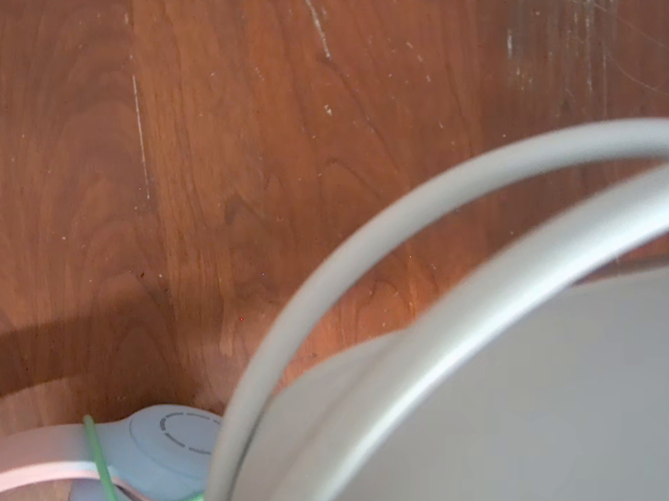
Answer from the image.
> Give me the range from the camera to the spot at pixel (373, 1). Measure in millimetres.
280
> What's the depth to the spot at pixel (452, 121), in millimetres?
317
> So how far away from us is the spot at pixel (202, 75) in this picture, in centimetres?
22.5
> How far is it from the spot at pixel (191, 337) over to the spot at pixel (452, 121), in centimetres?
20.0
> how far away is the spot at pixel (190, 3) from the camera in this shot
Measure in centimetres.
22.0
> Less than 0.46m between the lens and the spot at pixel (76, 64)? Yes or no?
yes
